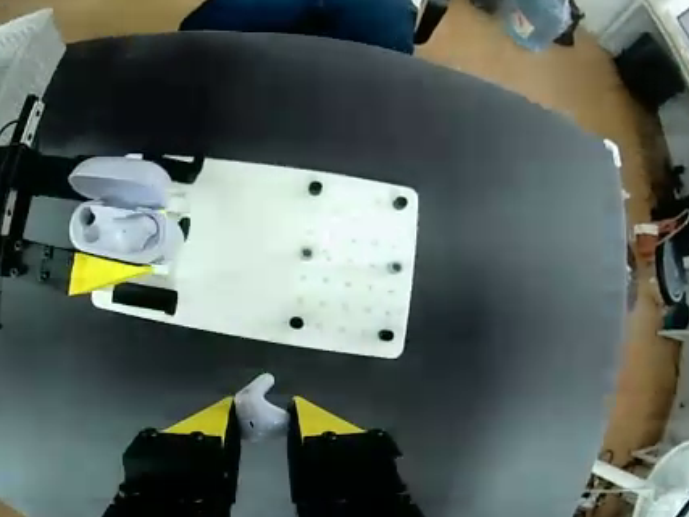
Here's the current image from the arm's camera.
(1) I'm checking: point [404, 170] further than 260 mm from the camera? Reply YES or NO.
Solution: YES
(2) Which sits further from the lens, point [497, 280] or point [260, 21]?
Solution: point [260, 21]
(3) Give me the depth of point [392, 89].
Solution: roughly 350 mm
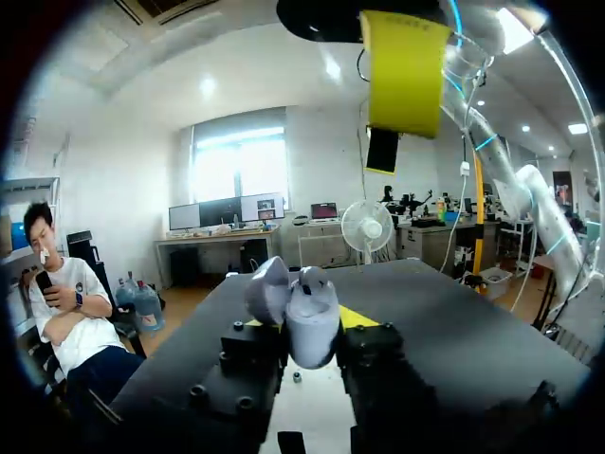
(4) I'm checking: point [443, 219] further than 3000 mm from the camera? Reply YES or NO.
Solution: NO
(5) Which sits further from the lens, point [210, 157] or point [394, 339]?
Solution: point [210, 157]
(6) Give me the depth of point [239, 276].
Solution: roughly 657 mm
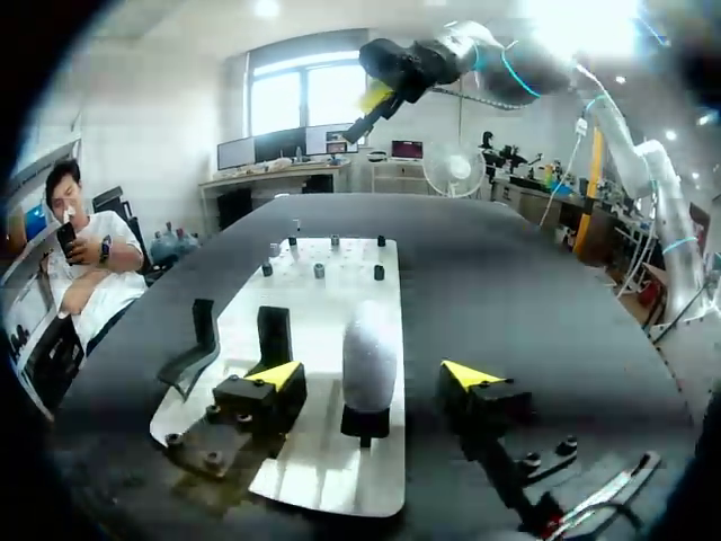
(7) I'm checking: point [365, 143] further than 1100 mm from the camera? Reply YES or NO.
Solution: YES
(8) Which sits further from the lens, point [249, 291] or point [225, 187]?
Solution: point [225, 187]
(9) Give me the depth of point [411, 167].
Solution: roughly 2200 mm
